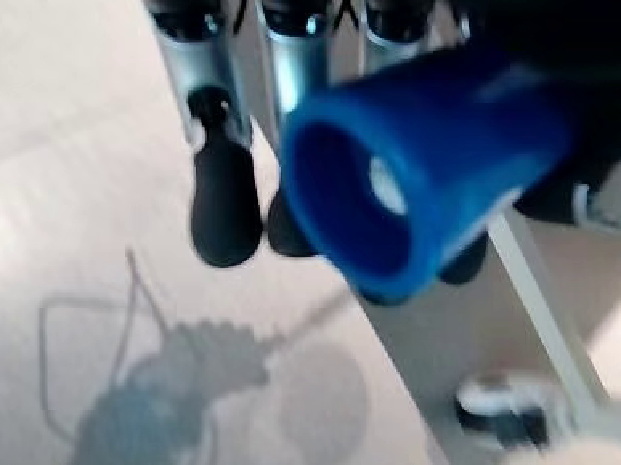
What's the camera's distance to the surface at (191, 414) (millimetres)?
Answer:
That's 517 mm.
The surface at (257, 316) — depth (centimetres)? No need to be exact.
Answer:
The camera is 57 cm from the surface at (257, 316).
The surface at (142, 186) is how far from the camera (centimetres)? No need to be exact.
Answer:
It's 55 cm away.
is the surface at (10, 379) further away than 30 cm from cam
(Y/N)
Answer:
Y
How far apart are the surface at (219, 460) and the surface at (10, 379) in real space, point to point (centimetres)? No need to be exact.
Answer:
~21 cm
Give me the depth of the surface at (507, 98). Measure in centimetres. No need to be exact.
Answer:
That's 8 cm.
